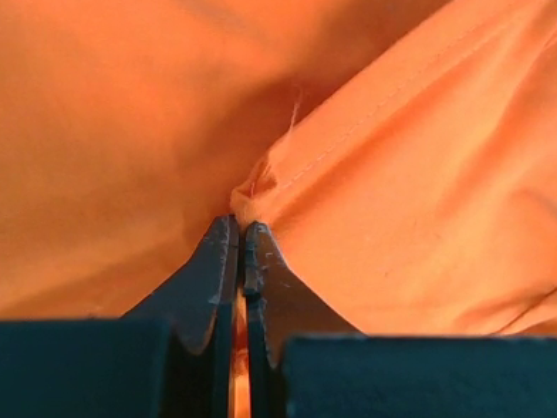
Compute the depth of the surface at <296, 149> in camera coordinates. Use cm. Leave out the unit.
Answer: 15
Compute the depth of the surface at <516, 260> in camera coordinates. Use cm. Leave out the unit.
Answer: 25
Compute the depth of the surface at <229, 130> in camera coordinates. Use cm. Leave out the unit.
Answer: 16
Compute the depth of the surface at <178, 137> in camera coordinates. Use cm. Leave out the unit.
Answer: 15
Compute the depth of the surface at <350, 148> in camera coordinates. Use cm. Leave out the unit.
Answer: 17
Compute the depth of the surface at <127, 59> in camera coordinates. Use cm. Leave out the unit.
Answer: 14
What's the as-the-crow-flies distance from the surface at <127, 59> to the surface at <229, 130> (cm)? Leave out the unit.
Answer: 4
